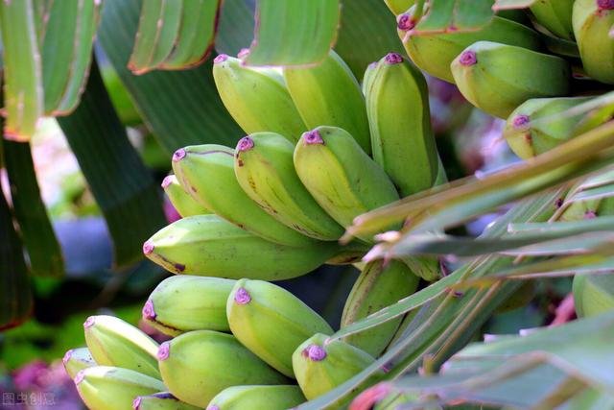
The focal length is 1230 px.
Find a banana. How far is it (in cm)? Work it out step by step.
Position in the image: (229, 252)
Edge pixels: (145, 242), (337, 253)
Size in the image = √((337 − 145)² + (253 − 242)²) = 192 px
Physical size ≈ 13.5 cm
Distance from the camera = focal length × physical size ÷ size in the image = 1230 × 13.5 ÷ 192 = 86.5 cm
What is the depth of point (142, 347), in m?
0.88
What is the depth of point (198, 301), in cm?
83.0
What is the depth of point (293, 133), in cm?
88.8
